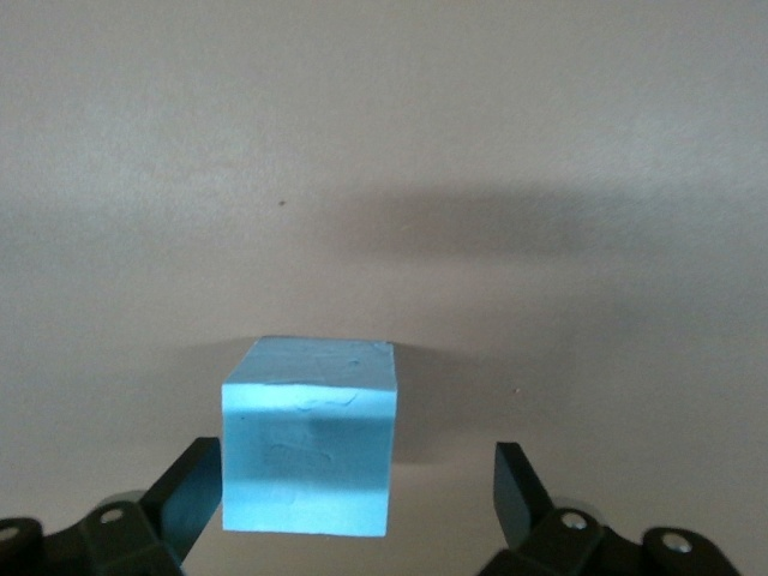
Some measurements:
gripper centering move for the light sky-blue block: left: 17 mm; up: 11 mm
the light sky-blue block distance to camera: 165 mm
